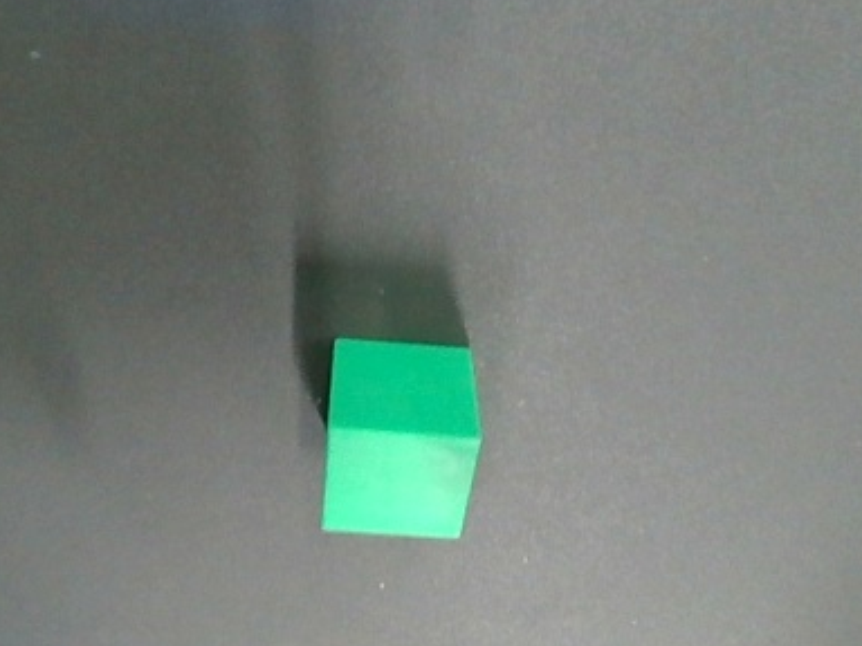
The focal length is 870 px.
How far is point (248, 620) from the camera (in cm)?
29.4
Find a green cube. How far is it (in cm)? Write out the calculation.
Location: (407, 434)
Edges: (398, 535), (409, 345)
Size in the image = √((409 - 398)² + (535 - 345)²) = 190 px
Real size ≈ 4.7 cm
Depth = focal length · real size / size in the image = 870 · 4.7 / 190 = 21.5 cm
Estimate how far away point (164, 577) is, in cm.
28.0
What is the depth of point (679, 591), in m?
0.285
